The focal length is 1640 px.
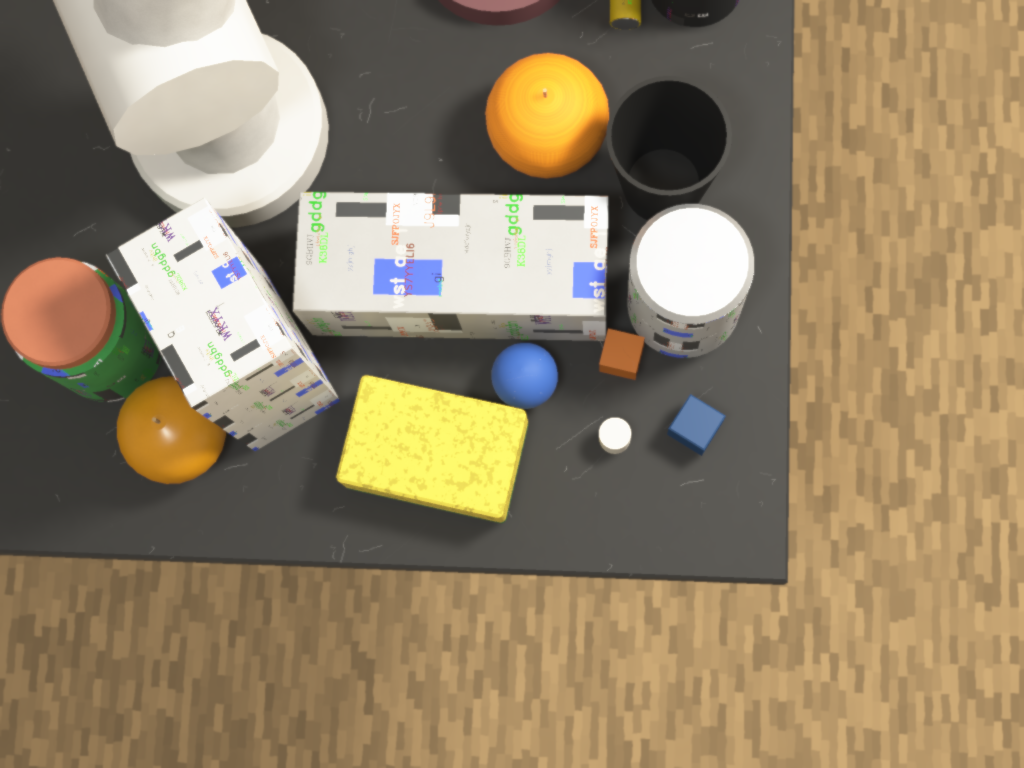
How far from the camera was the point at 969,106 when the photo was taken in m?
1.960

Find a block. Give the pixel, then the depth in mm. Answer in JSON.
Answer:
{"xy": [621, 354], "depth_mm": 1057}

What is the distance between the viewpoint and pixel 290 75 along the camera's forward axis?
109.3 cm

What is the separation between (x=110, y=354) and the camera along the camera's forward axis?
1003 mm

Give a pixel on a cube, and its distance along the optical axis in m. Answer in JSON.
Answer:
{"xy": [696, 425], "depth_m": 1.043}

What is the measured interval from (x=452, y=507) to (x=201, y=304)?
0.212 meters

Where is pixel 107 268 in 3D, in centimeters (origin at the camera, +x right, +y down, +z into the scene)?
(-27.4, -7.8, 111.2)

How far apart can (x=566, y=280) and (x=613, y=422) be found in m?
0.100

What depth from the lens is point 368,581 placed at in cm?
189.6

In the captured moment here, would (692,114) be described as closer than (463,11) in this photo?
Yes

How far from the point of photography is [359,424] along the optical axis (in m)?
1.042

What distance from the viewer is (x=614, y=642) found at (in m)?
1.868

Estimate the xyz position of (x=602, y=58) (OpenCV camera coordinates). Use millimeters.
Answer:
(62, -222, 1120)

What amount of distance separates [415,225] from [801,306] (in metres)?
0.983

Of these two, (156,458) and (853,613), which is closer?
(156,458)

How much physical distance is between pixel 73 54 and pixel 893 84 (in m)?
1.133

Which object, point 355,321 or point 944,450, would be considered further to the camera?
point 944,450

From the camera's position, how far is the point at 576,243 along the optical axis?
1.021 m

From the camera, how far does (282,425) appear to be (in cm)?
106.1
